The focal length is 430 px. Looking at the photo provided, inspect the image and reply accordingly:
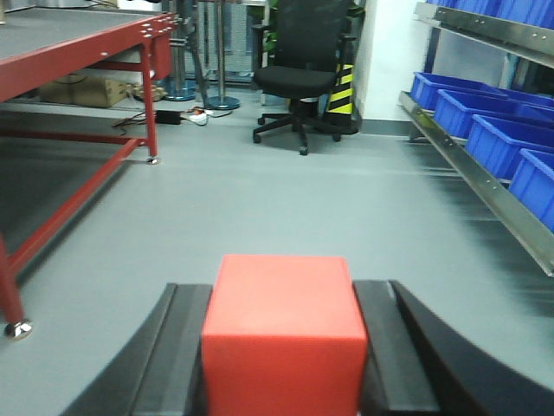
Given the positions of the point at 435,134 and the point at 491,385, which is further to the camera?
the point at 435,134

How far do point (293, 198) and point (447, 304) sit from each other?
37.14 inches

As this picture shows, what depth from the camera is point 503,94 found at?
8.276 feet

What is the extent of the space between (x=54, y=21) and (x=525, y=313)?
2418 millimetres

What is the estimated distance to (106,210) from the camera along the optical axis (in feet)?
6.786

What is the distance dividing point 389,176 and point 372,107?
83.6 centimetres

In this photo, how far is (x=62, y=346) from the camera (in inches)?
51.72

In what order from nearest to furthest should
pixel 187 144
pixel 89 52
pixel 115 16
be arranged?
pixel 89 52 < pixel 115 16 < pixel 187 144

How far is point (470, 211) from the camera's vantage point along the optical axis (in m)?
2.156

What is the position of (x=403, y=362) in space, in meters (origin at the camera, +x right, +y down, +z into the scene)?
(0.027, 0.036, 0.092)

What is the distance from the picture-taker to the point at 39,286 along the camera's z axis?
1.561 metres

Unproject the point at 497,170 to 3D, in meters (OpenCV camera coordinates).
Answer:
(0.854, -0.089, 1.677)

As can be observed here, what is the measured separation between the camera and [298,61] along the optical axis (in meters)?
3.088

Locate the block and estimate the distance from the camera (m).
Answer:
[285, 339], 0.087 m

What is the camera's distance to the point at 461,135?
2.071 metres

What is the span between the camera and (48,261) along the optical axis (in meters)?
1.695

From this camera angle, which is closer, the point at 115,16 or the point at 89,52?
the point at 89,52

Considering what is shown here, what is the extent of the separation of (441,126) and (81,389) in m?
1.982
